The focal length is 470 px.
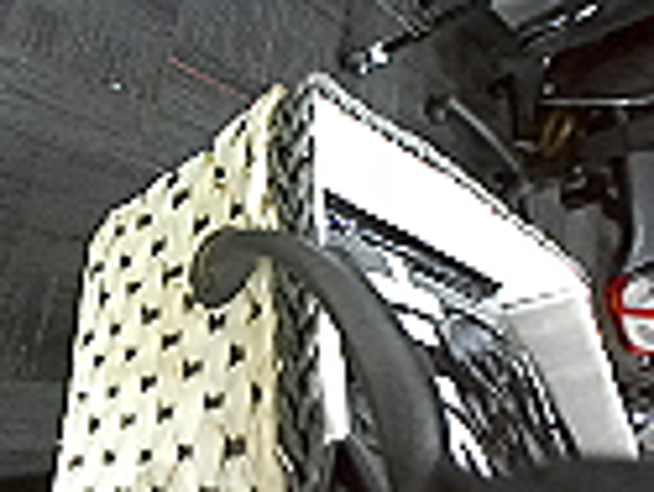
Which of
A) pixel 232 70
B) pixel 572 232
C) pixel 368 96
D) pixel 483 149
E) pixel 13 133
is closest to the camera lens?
pixel 13 133

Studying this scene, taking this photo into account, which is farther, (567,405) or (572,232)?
(572,232)

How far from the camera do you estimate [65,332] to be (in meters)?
0.662

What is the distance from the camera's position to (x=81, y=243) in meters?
0.690

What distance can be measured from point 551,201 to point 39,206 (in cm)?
183.8

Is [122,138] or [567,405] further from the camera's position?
[122,138]

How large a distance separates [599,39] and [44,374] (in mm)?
1280

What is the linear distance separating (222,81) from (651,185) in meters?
0.972

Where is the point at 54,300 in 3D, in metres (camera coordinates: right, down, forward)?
(-0.401, 0.081, 0.654)

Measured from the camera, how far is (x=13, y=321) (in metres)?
0.613

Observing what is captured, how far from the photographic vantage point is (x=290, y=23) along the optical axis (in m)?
1.049

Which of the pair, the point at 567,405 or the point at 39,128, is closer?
the point at 567,405

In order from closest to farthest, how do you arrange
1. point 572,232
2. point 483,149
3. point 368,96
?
point 368,96 → point 483,149 → point 572,232

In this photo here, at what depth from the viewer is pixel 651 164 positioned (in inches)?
44.38

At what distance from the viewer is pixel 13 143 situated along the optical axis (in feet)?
2.087

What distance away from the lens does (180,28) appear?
0.852 m

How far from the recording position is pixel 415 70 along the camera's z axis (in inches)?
53.90

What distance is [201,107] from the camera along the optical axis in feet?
2.843

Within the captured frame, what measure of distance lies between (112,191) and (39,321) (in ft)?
0.756

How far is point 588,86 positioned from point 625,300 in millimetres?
1398

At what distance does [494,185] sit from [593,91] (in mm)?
556

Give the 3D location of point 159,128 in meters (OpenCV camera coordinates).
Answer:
(-0.293, -0.206, 0.803)

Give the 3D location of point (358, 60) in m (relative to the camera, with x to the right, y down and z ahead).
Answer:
(0.071, -0.436, 1.124)
